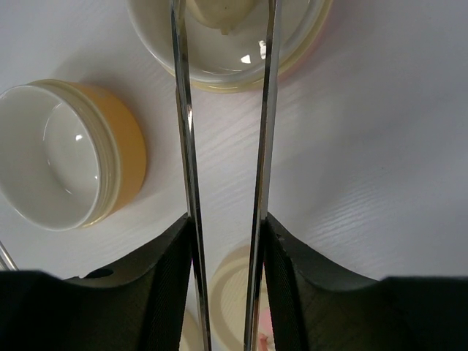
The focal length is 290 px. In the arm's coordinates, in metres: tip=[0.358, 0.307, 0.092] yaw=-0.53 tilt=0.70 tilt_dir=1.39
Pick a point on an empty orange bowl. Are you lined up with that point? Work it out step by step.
Empty orange bowl: at (124, 146)
Going straight down, the gripper lands at: (254, 183)
Error right in the image ≈ -0.092 m
Error up in the image ≈ 0.027 m
Image right, in the arm's axes = (cos(yaw), sin(yaw)) = (cos(-0.53), sin(-0.53)) = (0.863, -0.506)
Image up, in the arm's axes = (-sin(yaw), cos(yaw)) = (0.506, 0.863)
Move = error right * image right + error up * image up = -0.092 * (0.863, -0.506) + 0.027 * (0.506, 0.863) = (-0.066, 0.070) m
Goal = tip + move = (0.358, 0.307) + (-0.066, 0.070) = (0.292, 0.377) m
Distance to move = sqrt((-0.066)^2 + 0.070^2) = 0.096 m
Lined up (within 0.02 m)? 0.096 >= 0.02, so no
